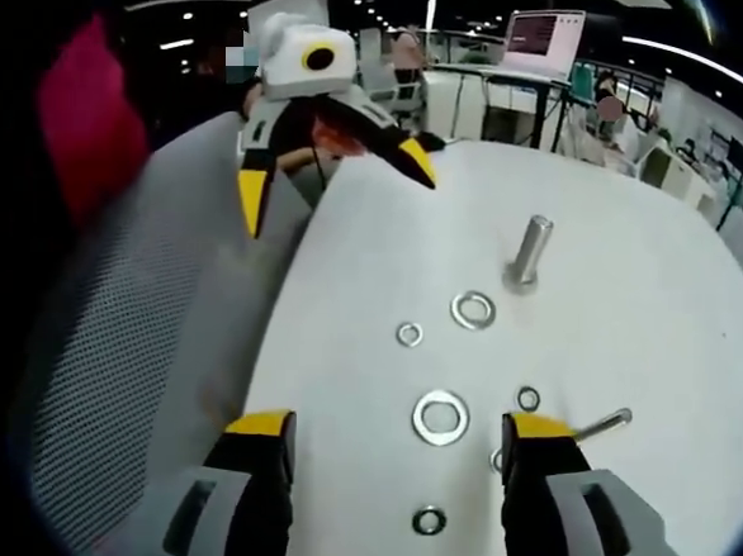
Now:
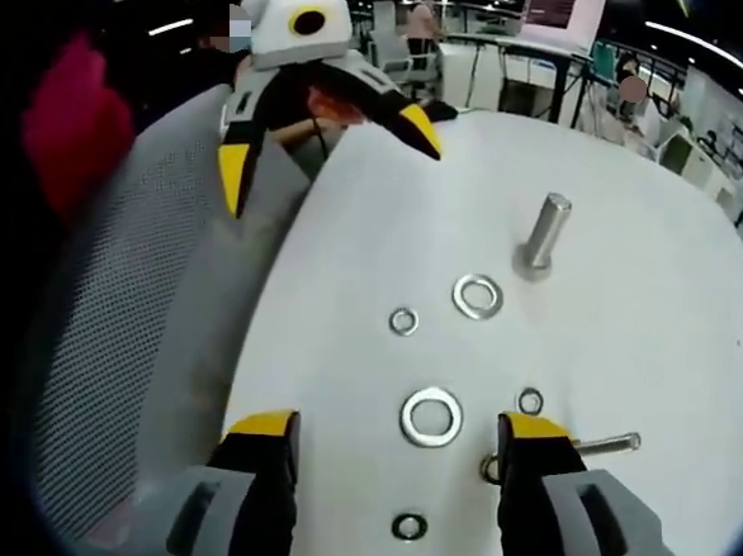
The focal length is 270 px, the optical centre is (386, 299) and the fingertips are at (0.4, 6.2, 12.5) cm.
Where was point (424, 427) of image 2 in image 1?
[434, 426]
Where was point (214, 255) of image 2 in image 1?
[222, 279]
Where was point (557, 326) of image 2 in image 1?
[546, 332]
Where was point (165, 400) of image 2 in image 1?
[178, 419]
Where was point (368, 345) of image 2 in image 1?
[376, 357]
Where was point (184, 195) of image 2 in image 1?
[196, 216]
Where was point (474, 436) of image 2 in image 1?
[480, 433]
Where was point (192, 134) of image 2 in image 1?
[203, 157]
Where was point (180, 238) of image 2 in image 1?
[191, 259]
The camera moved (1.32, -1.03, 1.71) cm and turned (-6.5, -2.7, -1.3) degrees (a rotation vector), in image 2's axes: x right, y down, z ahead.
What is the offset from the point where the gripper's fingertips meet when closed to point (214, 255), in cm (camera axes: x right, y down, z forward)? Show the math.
Match in image 1: (222, 279)
Lens distortion: too large to triangulate
Depth by eye ≈ 18.9 cm
Right of the camera ≈ -14.3 cm
Down from the camera ≈ -3.6 cm
From the fingertips = (right, down, depth) - fingertips = (-14.3, -3.6, 18.9) - (0.4, 6.2, 12.5) = (-14.7, -9.8, 6.4) cm
If I closed now, would that point be between the fingertips? no
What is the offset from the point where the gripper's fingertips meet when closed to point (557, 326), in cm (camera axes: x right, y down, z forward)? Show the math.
Match in image 1: (546, 332)
Lens distortion: too large to triangulate
Depth by eye ≈ 16.2 cm
Right of the camera ≈ 12.0 cm
Down from the camera ≈ 1.9 cm
From the fingertips = (right, down, depth) - fingertips = (12.0, 1.9, 16.2) - (0.4, 6.2, 12.5) = (11.6, -4.3, 3.7) cm
If I closed now, would that point be between the fingertips? no
